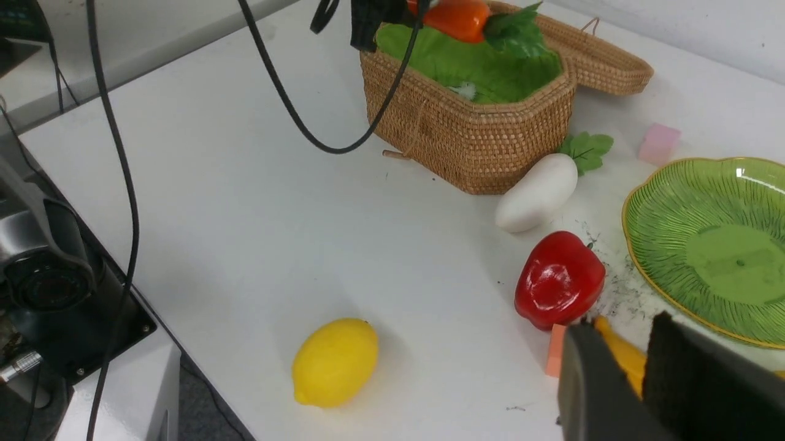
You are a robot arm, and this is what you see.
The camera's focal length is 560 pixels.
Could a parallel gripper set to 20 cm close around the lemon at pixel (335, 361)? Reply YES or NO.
YES

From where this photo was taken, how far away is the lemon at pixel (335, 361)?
Somewhere near 48 cm.

